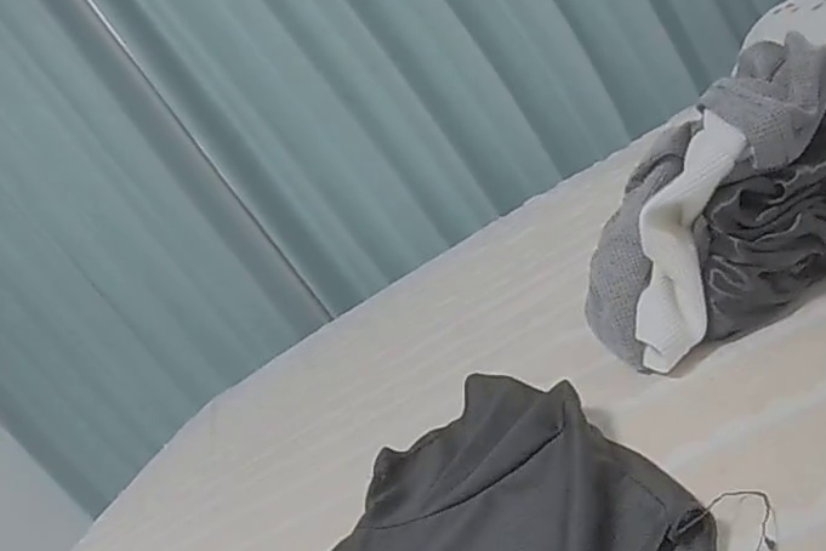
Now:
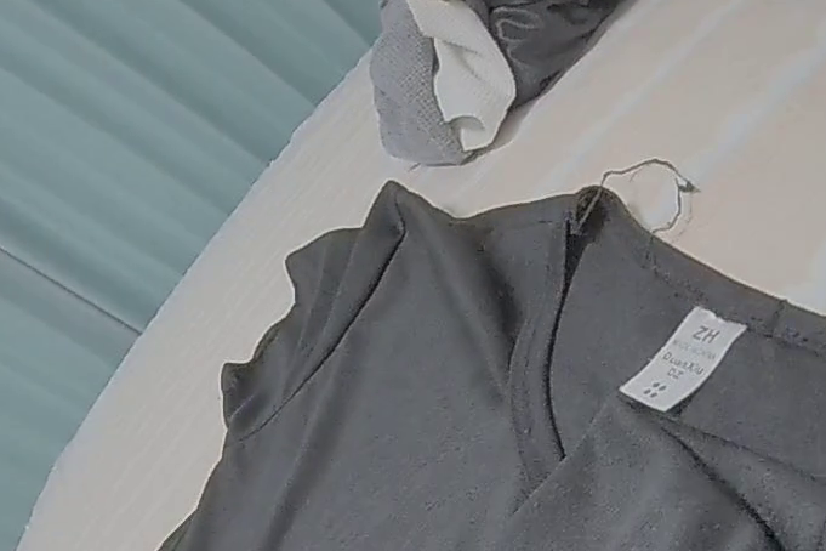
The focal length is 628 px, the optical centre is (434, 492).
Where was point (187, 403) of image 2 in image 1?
[343, 439]
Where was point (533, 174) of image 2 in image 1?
[680, 434]
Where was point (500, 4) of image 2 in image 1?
[720, 254]
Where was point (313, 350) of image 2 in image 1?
[456, 485]
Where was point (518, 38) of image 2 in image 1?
[724, 290]
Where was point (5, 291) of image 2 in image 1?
[226, 233]
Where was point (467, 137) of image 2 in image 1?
[649, 358]
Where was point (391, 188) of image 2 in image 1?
[564, 389]
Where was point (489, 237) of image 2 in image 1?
[618, 483]
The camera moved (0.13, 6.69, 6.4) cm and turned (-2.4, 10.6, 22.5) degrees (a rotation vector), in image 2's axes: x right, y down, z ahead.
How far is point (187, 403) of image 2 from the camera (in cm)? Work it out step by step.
Match in image 1: (343, 439)
Lens distortion: too large to triangulate
Estimated depth ≈ 56.4 cm
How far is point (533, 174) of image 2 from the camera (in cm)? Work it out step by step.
Match in image 1: (680, 434)
Lens distortion: too large to triangulate
Estimated depth ≈ 27.5 cm
